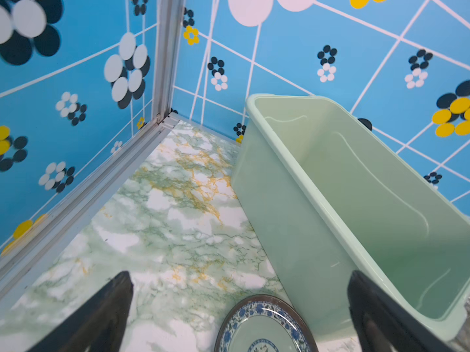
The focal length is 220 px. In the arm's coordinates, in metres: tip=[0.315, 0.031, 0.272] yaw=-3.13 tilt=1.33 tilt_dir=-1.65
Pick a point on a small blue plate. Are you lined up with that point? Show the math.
Small blue plate: pixel (265, 337)
Where the gripper would land if it went straight down: below the picture
Gap right in the picture ≈ 0.140 m
Gap up in the picture ≈ 0.038 m
Picture right, in the arm's axes = (cos(yaw), sin(yaw)) = (cos(-3.13), sin(-3.13)) = (-1.000, -0.012)
Picture up, in the arm's axes = (-sin(yaw), cos(yaw)) = (0.012, -1.000)
Move = gap right * picture right + gap up * picture up = 0.140 * (-1.000, -0.012) + 0.038 * (0.012, -1.000) = (-0.140, -0.040) m
New position = tip + move = (0.315, 0.031) + (-0.140, -0.040) = (0.175, -0.009) m
Length of the move = sqrt((-0.140)^2 + (-0.040)^2) = 0.146 m
Lined up (within 0.02 m)? 0.146 >= 0.02, so no
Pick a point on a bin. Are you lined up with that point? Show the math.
Bin: pixel (271, 211)
Where the gripper would land if it went straight down: below the picture
Gap right in the picture ≈ 0.124 m
Gap up in the picture ≈ 0.177 m
Picture right, in the arm's axes = (cos(yaw), sin(yaw)) = (cos(-3.13), sin(-3.13)) = (-1.000, -0.012)
Picture up, in the arm's axes = (-sin(yaw), cos(yaw)) = (0.012, -1.000)
Move = gap right * picture right + gap up * picture up = 0.124 * (-1.000, -0.012) + 0.177 * (0.012, -1.000) = (-0.122, -0.178) m
New position = tip + move = (0.315, 0.031) + (-0.122, -0.178) = (0.193, -0.147) m
Length of the move = sqrt((-0.122)^2 + (-0.178)^2) = 0.216 m
Lined up (within 0.02 m)? 0.216 >= 0.02, so no
